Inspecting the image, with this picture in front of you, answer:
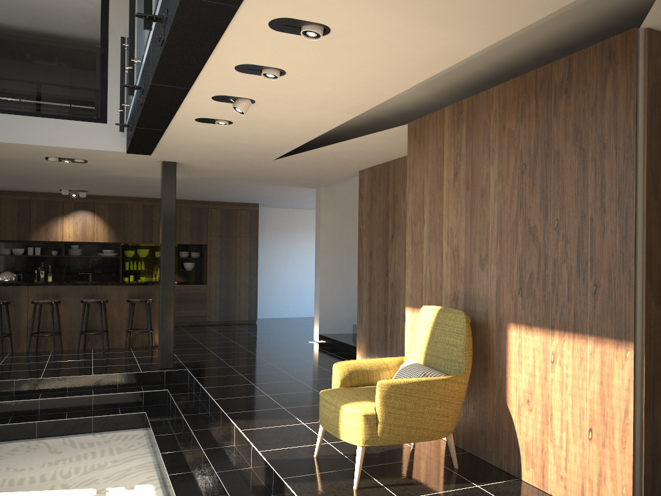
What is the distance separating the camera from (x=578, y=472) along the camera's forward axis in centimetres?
334

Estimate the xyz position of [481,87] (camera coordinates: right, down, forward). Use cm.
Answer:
(136, -152, 517)

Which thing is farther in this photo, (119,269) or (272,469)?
(119,269)

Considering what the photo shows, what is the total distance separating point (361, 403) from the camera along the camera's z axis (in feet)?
12.3

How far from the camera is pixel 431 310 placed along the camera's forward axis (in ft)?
14.3

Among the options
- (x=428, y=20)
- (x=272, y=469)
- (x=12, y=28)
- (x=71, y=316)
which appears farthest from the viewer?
(x=12, y=28)

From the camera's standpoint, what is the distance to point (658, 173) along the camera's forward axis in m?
3.07

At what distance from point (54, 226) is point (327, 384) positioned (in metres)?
7.50

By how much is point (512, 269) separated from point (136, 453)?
4.19 meters

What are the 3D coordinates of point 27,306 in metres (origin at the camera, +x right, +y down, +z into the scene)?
(-4.55, 0.76, 8.59)

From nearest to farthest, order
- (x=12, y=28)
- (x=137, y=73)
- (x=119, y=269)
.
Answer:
(x=137, y=73), (x=119, y=269), (x=12, y=28)

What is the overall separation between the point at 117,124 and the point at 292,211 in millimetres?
8216

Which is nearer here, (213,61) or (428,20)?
(428,20)

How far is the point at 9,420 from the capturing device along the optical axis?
624 centimetres

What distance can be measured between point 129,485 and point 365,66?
3.99 m

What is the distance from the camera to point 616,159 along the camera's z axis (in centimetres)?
313

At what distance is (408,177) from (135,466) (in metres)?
3.74

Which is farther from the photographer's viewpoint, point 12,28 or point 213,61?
point 12,28

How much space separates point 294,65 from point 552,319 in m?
2.29

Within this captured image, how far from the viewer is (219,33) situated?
315cm

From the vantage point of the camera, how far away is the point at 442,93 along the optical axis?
211 inches

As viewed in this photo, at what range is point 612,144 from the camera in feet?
10.4

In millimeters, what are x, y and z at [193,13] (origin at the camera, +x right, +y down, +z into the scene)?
(-693, -1228, 2906)
